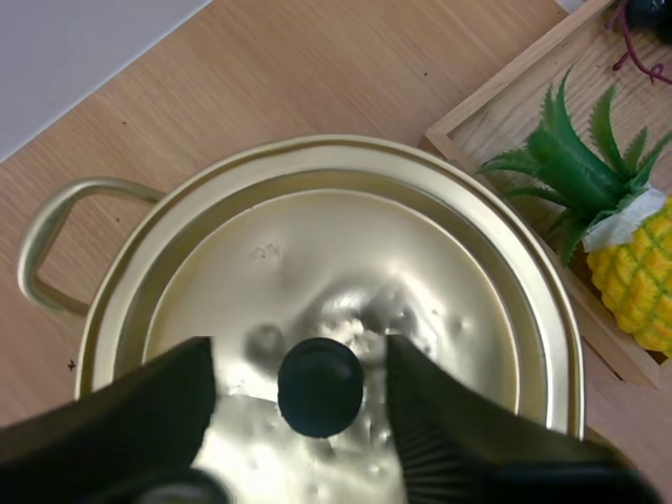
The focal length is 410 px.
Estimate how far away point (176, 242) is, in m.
0.143
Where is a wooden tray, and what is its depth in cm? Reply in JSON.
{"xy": [494, 121], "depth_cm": 21.7}
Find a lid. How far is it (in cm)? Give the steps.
Location: (351, 240)
Endpoints: (88, 319), (572, 319)
Size in the image = 572 − 88 = 484 px
Actual size ≈ 16.4 cm
Distance = focal length × actual size / size in the image = 410 × 16.4 / 484 = 13.9 cm
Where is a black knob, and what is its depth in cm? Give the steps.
Location: (320, 377)
Endpoints: (320, 338), (320, 437)
Size in the image = 437 − 338 = 99 px
Actual size ≈ 2.8 cm
Distance = focal length × actual size / size in the image = 410 × 2.8 / 99 = 11.6 cm
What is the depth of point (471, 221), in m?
0.145
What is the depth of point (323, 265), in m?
0.144
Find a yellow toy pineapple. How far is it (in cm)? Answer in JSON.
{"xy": [614, 212], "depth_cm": 16.3}
